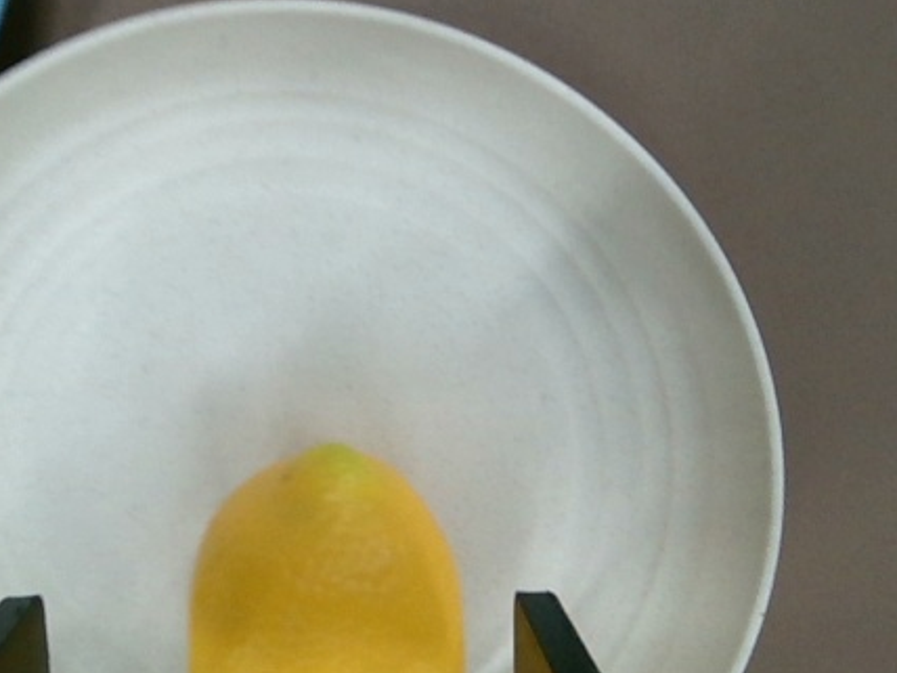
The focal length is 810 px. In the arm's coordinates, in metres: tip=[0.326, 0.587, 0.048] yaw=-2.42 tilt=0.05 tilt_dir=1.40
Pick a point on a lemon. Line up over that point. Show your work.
Lemon: pixel (330, 636)
Spot straight below the gripper: (280, 608)
Error right in the image ≈ 0.010 m
Error up in the image ≈ -0.002 m
Image right, in the arm's axes = (cos(yaw), sin(yaw)) = (cos(-2.42), sin(-2.42)) = (-0.751, -0.661)
Image up, in the arm's axes = (-sin(yaw), cos(yaw)) = (0.661, -0.751)
Move = error right · image right + error up · image up = 0.010 · (-0.751, -0.661) + (-0.002) · (0.661, -0.751) = (-0.009, -0.005) m
Target = tip + move = (0.326, 0.587) + (-0.009, -0.005) = (0.317, 0.582) m
Length of the move = √((-0.009)² + (-0.005)²) = 0.010 m
Lined up already (within 0.02 m)? 0.010 < 0.02, so yes
